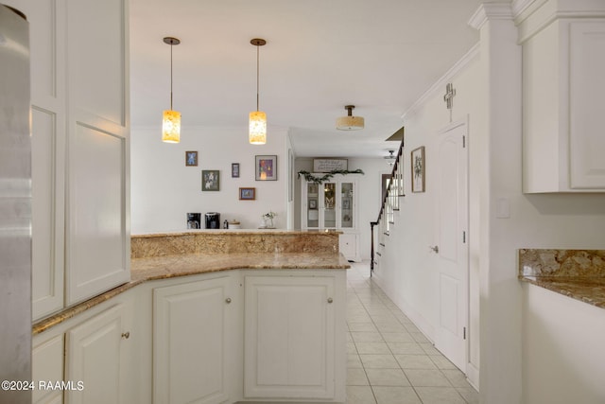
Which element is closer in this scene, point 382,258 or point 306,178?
point 382,258

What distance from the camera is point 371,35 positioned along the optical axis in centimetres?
262

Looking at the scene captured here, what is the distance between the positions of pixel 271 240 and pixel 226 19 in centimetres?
159

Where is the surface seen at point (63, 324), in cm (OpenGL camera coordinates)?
(-86, -44, -134)

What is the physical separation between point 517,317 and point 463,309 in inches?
33.5

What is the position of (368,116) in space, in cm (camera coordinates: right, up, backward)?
(89, 115, -505)

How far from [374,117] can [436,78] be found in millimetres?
1664

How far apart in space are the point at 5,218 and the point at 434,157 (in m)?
3.52

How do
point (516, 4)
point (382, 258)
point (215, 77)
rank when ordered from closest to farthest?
1. point (516, 4)
2. point (215, 77)
3. point (382, 258)

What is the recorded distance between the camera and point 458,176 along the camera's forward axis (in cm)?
310

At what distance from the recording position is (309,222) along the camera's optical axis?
895cm

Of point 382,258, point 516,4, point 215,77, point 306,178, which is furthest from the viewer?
point 306,178

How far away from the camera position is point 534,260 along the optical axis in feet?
7.09

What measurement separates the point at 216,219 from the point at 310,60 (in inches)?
130

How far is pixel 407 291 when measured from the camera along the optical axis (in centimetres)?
459

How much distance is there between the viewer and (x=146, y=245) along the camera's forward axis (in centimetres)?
268

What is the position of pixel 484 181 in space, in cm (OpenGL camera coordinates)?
(109, 13, -224)

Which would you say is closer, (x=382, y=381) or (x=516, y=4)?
(x=516, y=4)

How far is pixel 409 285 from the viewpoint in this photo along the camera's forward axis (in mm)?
4512

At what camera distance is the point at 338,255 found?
2805 mm

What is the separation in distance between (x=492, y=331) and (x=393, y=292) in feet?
10.2

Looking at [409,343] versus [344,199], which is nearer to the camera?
[409,343]

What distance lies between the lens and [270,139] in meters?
5.84
